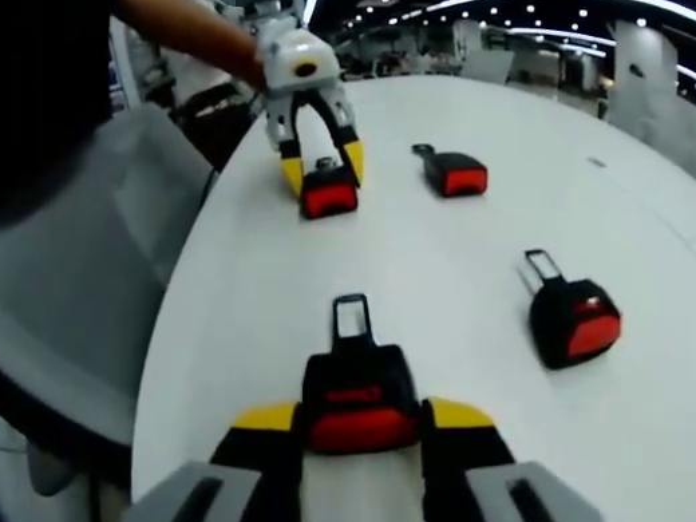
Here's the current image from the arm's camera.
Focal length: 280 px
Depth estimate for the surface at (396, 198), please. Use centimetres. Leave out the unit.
26.8
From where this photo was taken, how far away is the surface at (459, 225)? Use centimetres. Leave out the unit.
22.1
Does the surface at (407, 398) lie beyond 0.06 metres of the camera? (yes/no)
Yes.
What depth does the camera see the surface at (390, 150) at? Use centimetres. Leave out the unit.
37.5
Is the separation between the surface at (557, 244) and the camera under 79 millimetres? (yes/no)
No.
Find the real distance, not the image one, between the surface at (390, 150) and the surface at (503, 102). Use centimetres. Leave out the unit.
61.9
